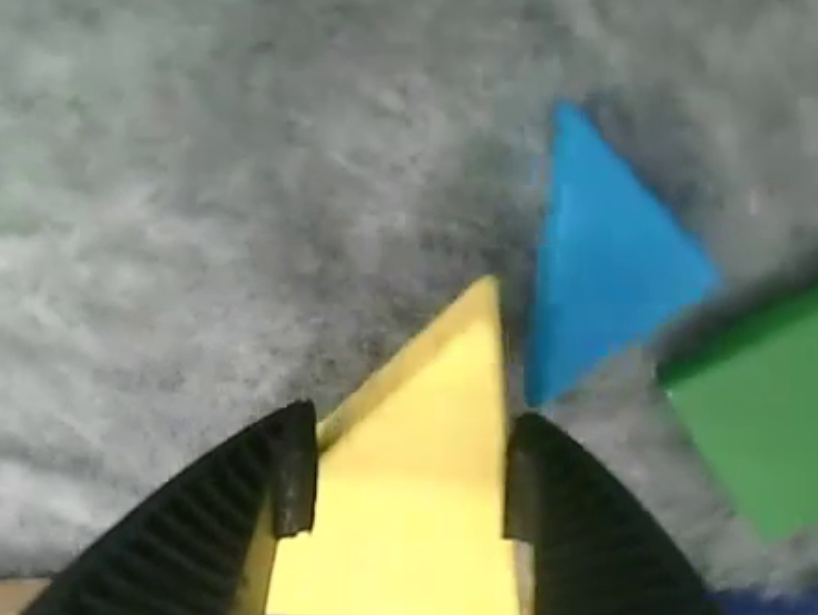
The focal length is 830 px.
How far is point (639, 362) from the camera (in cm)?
13.5
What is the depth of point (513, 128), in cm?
11.3
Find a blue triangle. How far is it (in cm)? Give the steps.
Location: (620, 271)
Endpoints: (538, 252), (717, 271)
Size in the image = sqrt((717 - 538)**2 + (271 - 252)**2) = 180 px
Actual size ~ 2.5 cm
Depth = focal length * actual size / size in the image = 830 * 2.5 / 180 = 11.5 cm
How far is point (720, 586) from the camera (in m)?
0.165
